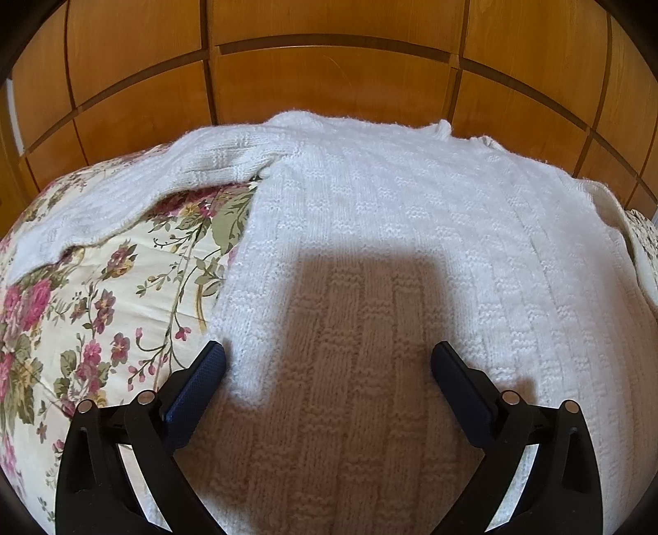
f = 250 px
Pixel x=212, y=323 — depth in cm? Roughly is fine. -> 11 centimetres.
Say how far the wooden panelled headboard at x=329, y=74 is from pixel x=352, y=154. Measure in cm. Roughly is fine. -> 23 centimetres.
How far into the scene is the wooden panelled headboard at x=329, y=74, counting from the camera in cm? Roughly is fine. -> 30 centimetres.
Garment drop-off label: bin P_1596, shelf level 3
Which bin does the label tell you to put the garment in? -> Bin P_1596.
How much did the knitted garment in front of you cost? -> I can't tell from the photo.
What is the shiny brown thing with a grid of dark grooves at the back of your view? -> It looks like a panelled wooden headboard.
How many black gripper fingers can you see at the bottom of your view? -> There are two gripper fingers.
